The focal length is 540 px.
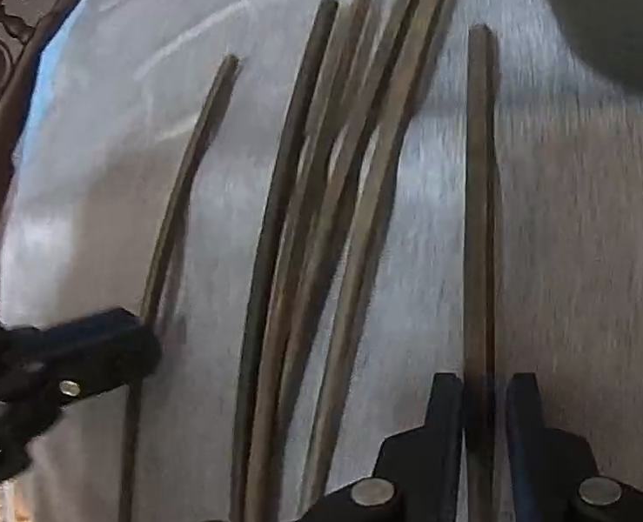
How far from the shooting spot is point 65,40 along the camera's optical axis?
0.428 m

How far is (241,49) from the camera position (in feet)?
0.789

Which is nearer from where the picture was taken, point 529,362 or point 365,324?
point 529,362

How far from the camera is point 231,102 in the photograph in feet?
0.751

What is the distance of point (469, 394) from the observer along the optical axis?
12.6 centimetres

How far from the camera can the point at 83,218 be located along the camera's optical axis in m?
0.284

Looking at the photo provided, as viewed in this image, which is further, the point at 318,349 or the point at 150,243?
the point at 150,243

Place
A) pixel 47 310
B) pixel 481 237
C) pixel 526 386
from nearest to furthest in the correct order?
pixel 526 386 < pixel 481 237 < pixel 47 310

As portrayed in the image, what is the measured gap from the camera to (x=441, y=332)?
0.140 meters

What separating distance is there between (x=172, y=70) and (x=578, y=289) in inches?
9.51

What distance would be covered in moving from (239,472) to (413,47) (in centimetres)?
15.0

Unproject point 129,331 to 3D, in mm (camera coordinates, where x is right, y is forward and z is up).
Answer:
(-70, 182, -25)

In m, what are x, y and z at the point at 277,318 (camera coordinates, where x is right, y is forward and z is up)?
(-0.014, 0.169, -0.018)

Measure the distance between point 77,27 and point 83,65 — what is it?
0.277 ft

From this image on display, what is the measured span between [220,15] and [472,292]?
0.216 metres

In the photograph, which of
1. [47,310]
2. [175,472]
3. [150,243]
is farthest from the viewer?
[47,310]

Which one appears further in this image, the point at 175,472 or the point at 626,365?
the point at 175,472

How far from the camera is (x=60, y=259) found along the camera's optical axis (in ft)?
0.951

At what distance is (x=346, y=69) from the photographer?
190 millimetres

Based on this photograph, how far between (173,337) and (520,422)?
0.485 ft

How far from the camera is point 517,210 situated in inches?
5.35

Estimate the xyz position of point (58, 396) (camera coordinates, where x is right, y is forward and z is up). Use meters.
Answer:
(-0.089, 0.157, -0.043)

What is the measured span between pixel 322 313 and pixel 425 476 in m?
0.086
